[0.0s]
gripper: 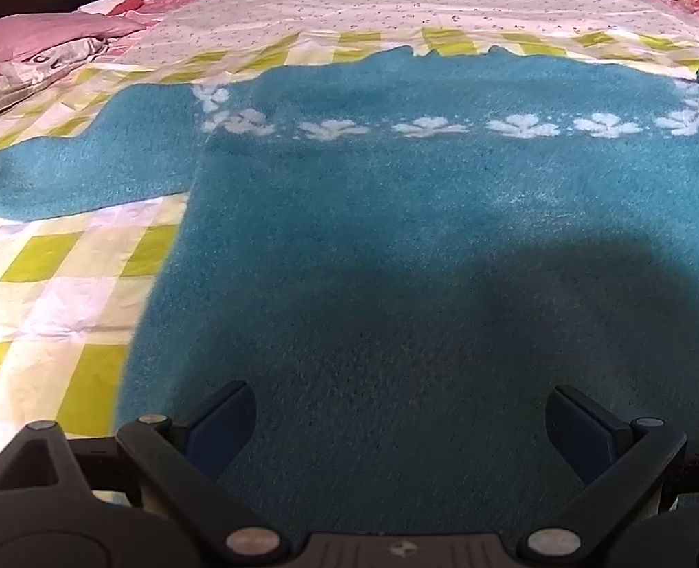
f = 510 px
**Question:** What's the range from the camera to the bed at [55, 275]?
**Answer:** About 0.306 metres.

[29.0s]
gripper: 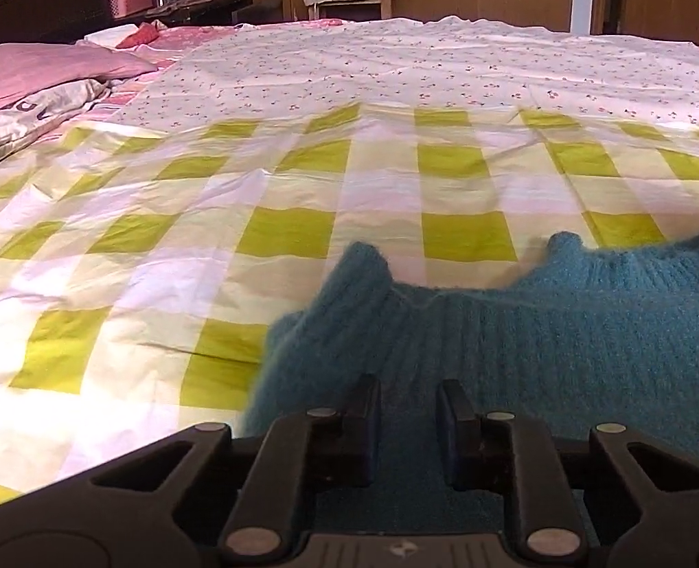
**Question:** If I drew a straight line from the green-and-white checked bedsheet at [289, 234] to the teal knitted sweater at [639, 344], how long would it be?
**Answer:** About 0.215 metres.

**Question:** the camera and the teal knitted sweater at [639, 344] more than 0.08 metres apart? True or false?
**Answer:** True.

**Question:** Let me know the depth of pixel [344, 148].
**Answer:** About 0.419 metres.

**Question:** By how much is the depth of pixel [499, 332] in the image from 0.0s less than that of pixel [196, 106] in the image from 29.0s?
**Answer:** 0.415 metres.

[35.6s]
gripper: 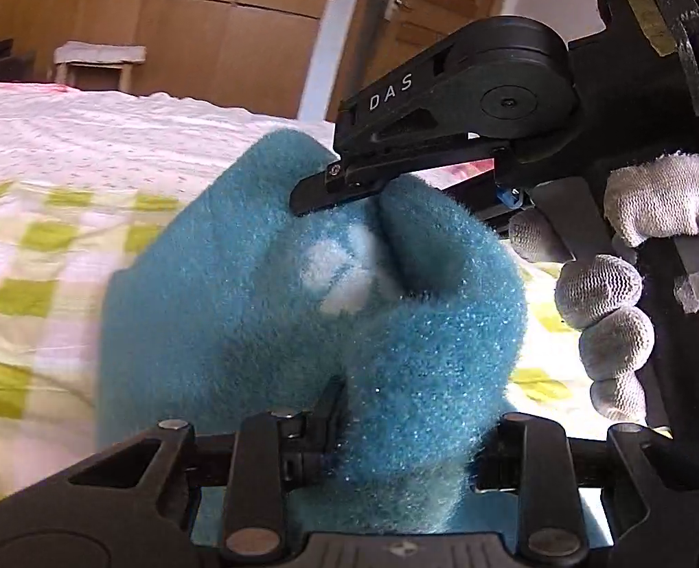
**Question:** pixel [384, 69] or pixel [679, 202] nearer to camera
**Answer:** Pixel [679, 202].

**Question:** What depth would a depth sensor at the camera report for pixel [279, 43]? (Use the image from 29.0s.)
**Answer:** About 0.932 metres.

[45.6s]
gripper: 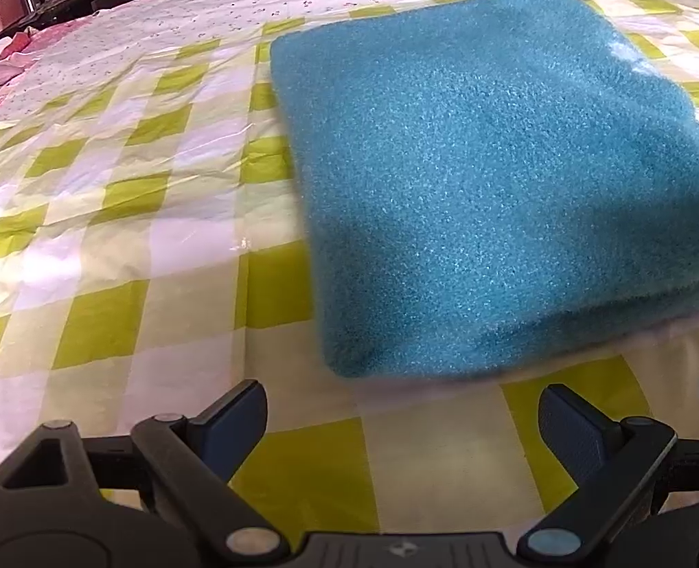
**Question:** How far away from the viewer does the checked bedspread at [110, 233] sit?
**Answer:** About 0.312 metres.

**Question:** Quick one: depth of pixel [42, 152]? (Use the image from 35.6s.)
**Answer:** About 0.679 metres.

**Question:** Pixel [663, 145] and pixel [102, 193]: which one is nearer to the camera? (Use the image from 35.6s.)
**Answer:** Pixel [663, 145].

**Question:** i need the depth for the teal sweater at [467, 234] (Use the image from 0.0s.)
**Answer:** About 0.272 metres.

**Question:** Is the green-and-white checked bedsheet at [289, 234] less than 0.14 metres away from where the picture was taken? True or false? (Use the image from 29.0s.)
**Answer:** False.

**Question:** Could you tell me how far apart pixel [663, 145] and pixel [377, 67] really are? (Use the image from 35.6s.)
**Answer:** About 2.841 metres.

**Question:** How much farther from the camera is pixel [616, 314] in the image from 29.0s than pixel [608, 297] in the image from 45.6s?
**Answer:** 0.026 metres.

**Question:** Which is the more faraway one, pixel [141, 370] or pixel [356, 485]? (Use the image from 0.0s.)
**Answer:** Pixel [141, 370].

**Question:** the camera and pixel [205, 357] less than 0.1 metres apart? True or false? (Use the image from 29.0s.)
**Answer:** False.

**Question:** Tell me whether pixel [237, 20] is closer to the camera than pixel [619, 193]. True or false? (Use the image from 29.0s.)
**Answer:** False.

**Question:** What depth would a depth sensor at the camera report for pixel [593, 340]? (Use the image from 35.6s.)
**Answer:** About 0.128 metres.

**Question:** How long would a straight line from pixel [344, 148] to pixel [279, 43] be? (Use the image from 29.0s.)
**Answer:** About 0.642 metres.

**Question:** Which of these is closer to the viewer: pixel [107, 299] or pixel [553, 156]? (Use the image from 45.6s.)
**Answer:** Pixel [553, 156].

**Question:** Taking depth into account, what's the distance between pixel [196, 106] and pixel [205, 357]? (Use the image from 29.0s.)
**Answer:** About 0.496 metres.

